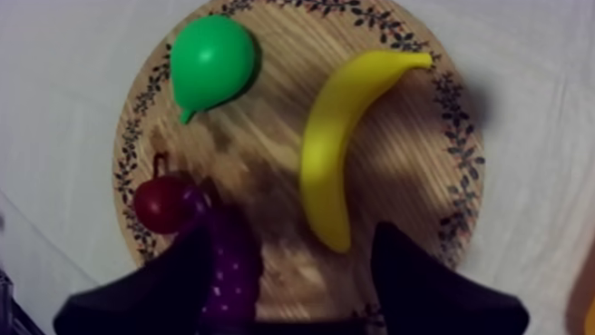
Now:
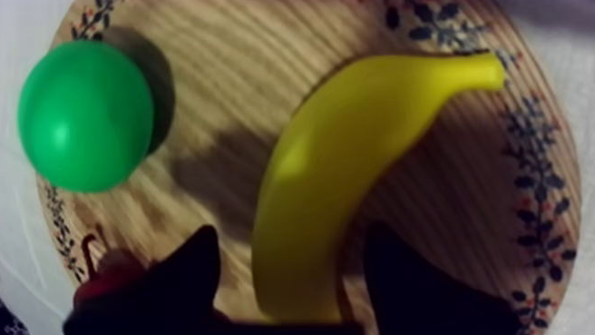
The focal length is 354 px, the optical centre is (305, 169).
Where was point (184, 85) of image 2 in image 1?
[269, 62]
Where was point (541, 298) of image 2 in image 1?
[468, 191]
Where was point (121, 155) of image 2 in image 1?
[237, 76]
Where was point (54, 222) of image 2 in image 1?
[123, 149]
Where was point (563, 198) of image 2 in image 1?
[469, 125]
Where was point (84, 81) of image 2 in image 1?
[233, 31]
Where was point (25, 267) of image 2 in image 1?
[52, 208]
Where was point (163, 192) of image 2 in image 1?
[235, 124]
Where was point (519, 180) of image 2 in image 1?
[443, 115]
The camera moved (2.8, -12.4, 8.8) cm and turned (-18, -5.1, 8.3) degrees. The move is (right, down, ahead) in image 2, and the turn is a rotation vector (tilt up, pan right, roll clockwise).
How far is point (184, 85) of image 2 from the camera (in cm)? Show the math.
Match in image 1: (269, 62)
Lens distortion: too large to triangulate
Depth ≈ 14.4 cm
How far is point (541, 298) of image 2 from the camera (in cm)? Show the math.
Match in image 1: (468, 191)
Lens distortion: too large to triangulate
Depth ≈ 11.6 cm
